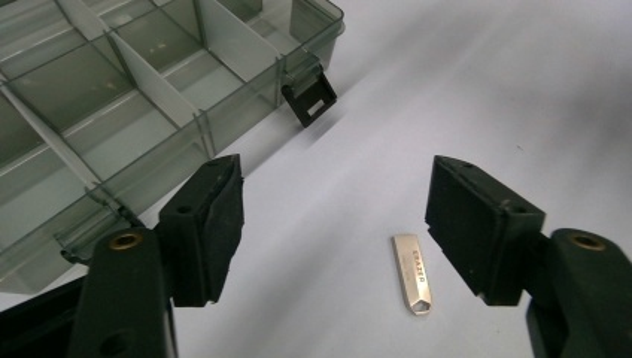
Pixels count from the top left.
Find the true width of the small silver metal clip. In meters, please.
Approximately 0.013m.
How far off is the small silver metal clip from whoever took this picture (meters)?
Roughly 0.154m from the viewpoint.
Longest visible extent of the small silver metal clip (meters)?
around 0.038m
